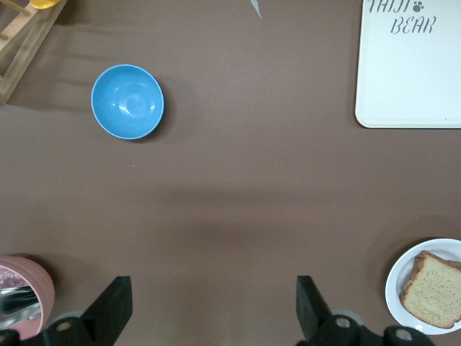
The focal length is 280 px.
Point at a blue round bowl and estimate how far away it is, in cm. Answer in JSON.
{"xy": [127, 96], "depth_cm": 54.9}
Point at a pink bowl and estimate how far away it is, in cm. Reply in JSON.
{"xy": [26, 268], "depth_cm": 55.5}
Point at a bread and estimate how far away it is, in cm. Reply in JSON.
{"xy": [431, 295], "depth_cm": 57.3}
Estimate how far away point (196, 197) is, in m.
0.59
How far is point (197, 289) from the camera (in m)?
0.62
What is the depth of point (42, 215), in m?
0.60
